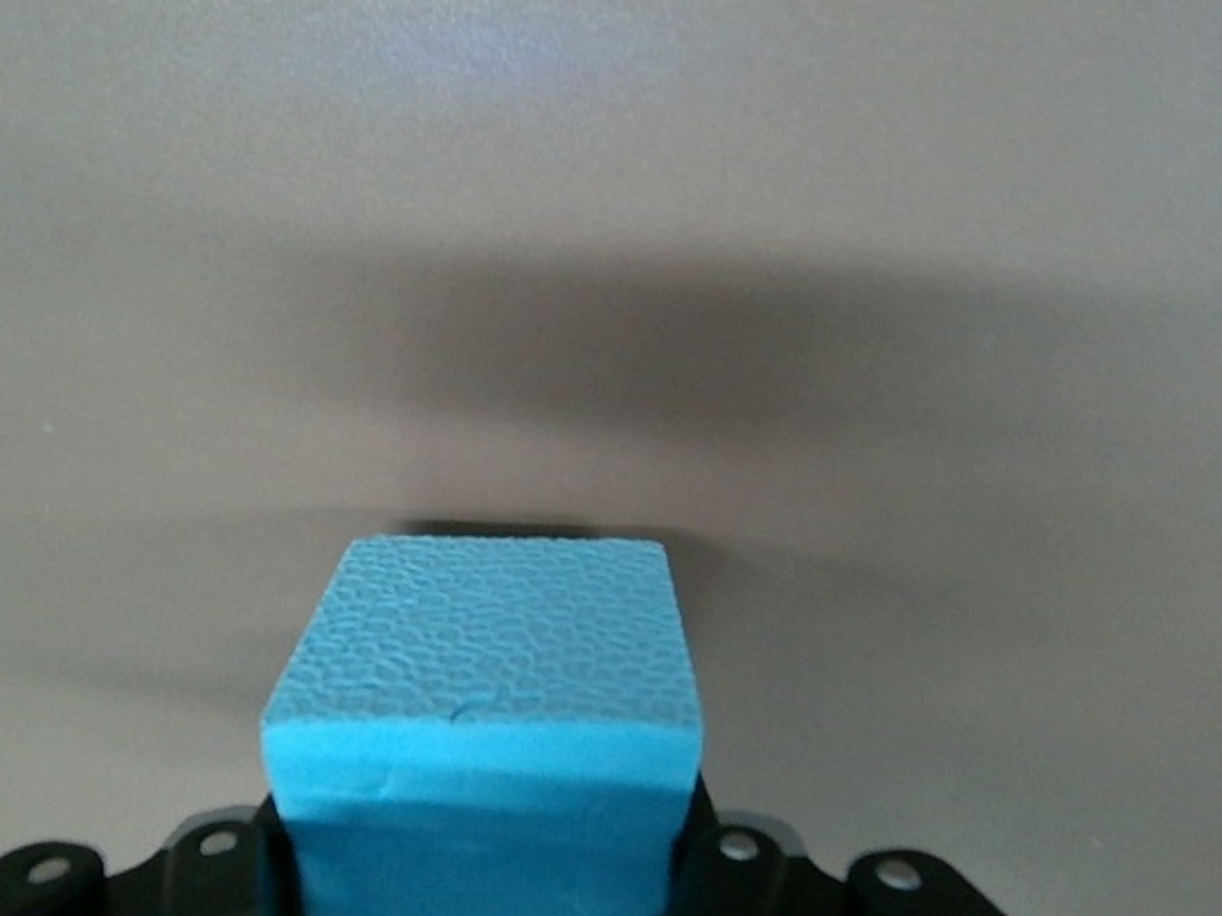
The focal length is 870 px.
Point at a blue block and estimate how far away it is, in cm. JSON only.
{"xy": [484, 725], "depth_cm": 11.5}
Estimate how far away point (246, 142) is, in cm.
16.2
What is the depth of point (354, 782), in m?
0.117
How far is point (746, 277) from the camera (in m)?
0.167
